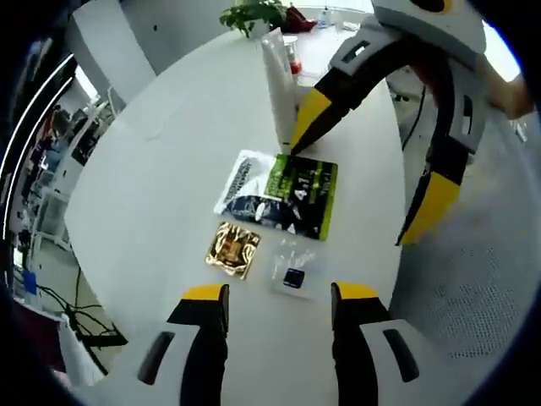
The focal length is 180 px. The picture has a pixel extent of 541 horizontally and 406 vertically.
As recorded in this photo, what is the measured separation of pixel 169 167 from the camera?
31.4 cm

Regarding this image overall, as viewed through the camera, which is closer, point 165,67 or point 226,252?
point 226,252

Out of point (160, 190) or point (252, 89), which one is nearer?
point (160, 190)

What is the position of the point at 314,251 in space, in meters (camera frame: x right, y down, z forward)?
(0.049, 0.060, 0.212)

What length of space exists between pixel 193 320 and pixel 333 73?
163mm

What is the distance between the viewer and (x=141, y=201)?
293 mm

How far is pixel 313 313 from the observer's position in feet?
0.589

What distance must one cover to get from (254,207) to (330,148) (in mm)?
154

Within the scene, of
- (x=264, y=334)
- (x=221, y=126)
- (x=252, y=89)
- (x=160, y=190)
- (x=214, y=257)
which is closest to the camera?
(x=264, y=334)

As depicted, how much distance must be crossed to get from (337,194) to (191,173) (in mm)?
247

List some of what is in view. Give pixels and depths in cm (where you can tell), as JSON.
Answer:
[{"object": "small clear packet", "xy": [294, 268]}, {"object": "gold sachet", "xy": [234, 249], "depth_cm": 22.8}, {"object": "green-and-silver sachet", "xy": [279, 195], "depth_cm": 24.8}, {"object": "white tube", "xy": [279, 88], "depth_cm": 16.1}]

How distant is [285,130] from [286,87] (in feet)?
0.217

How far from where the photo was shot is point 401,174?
23.3 centimetres

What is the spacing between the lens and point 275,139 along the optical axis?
29.5cm

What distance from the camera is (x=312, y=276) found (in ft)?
0.655

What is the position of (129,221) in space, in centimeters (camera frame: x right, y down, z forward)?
(-29.9, 3.8, 28.0)

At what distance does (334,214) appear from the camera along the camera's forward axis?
227 mm

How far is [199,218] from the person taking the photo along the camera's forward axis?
25.5 centimetres
